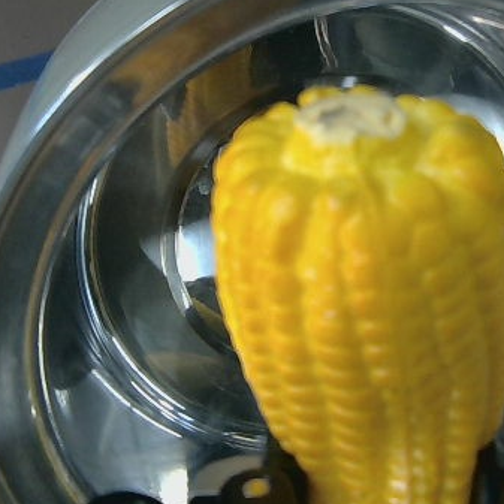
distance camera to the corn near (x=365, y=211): 10.7 cm
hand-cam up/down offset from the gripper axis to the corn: up: 5.8 cm
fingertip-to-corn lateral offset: left: 0.5 cm
